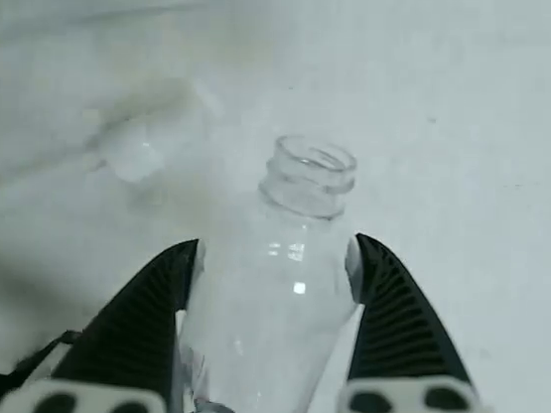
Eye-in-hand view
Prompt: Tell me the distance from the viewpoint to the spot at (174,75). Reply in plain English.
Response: It's roughly 17.9 cm from the lens.

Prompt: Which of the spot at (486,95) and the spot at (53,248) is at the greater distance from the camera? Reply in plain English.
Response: The spot at (53,248).

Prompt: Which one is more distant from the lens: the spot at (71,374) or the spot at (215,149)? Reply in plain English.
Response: The spot at (215,149) is the more distant one.

